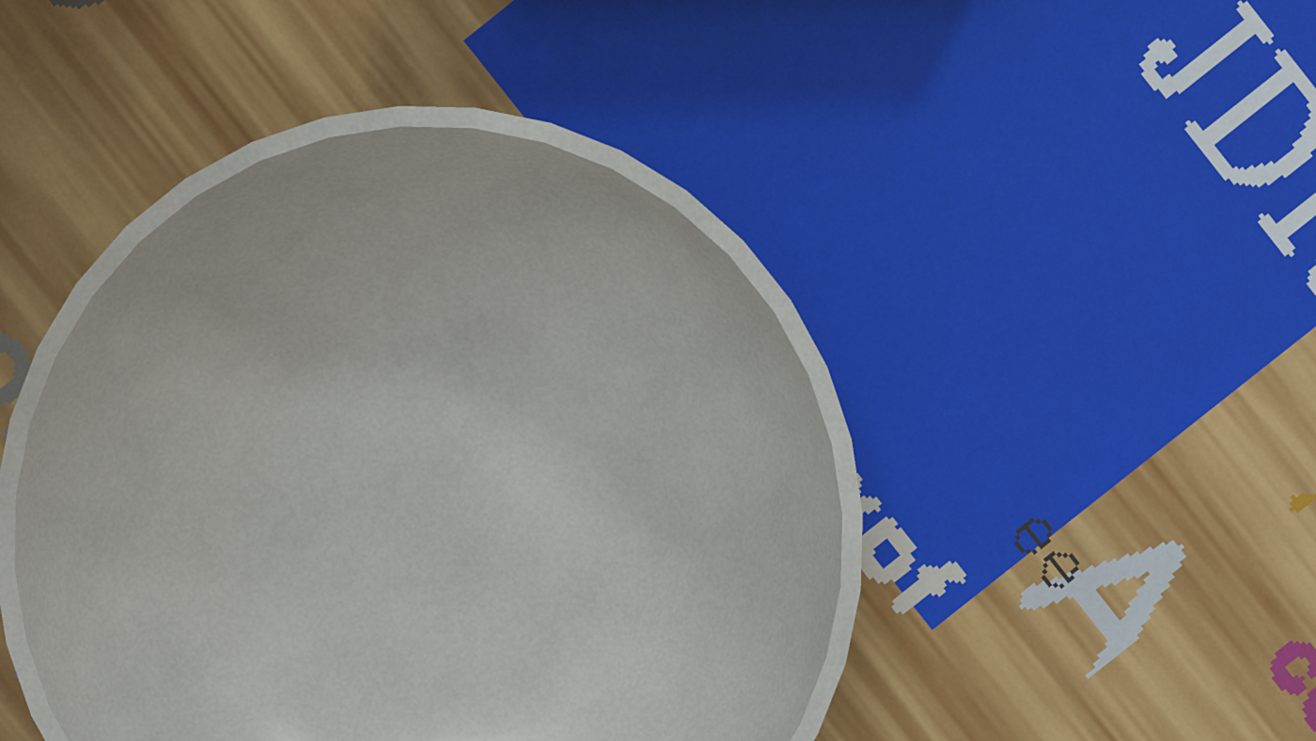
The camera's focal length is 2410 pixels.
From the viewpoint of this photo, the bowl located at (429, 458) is 39 centimeters away.
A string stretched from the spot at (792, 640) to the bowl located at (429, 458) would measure 7 centimeters.
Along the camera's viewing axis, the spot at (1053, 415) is 39 centimeters out.
